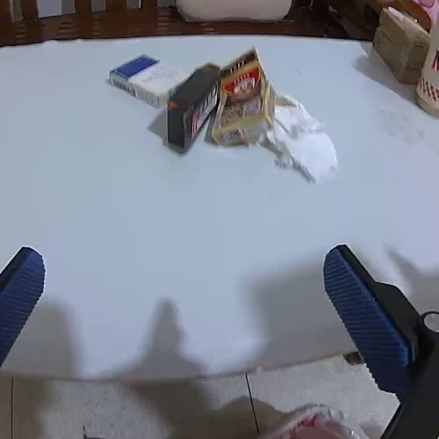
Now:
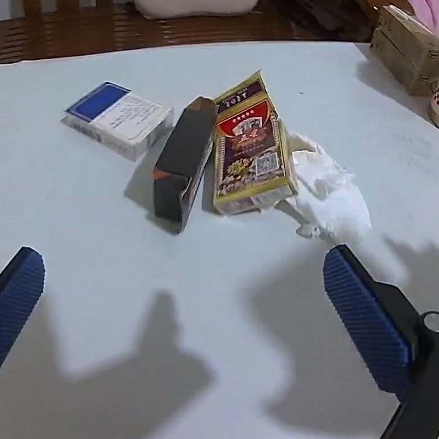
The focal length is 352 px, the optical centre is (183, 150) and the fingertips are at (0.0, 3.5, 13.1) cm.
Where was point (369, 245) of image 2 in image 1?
[335, 181]
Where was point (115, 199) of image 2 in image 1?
[139, 131]
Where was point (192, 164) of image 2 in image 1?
[194, 100]
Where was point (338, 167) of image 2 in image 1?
[313, 119]
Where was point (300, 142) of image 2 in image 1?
[285, 100]
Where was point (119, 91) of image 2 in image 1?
[152, 61]
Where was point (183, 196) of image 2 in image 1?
[186, 119]
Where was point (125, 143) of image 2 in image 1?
[152, 94]
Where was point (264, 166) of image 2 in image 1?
[250, 108]
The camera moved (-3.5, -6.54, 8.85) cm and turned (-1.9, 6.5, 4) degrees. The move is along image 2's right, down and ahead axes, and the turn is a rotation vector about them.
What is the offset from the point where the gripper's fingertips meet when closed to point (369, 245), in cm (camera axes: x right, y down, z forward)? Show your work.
Same point in image 1: (335, 181)
Lens distortion: too large to triangulate
Estimated depth ≈ 24.1 cm
Right of the camera ≈ 14.6 cm
Down from the camera ≈ 7.4 cm
From the fingertips = (right, down, depth) − fingertips = (14.6, 7.4, 24.1) − (0.0, 3.5, 13.1) = (14.6, 3.9, 11.0) cm
Would closing now pinch that exact spot? no
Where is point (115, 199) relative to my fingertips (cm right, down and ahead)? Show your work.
Same point in image 1: (139, 131)
Lens distortion: small
With the camera's turn undone = (139, 131) rotated by (1.9, -6.5, -4) degrees = (96, 123)
Disparity in y = 123 − 199 = -76 px
Pixels from centre = 123 − 150 = -27 px
Depth = (focal length × move down − pixels from centre × move ahead) / disparity = (352 × (-6.54) − (-27) × 8.85) / (-76) = (-2302.08 − (-238.95)) / (-76) = -2063.13 / (-76) = 27.1 cm
Right of the camera = (x − centre x) × depth / focal length = (115 − 183) × 27.1 / 352 = -5.2 cm
Down from the camera = (y − centre y) × depth / focal length = (199 − 150) × 27.1 / 352 = 3.8 cm
From the fingertips = (right, down, depth) − fingertips = (-5.2, 3.8, 27.1) − (0.0, 3.5, 13.1) = (-5.2, 0.3, 14.0) cm
Would closing now pinch that exact spot? no
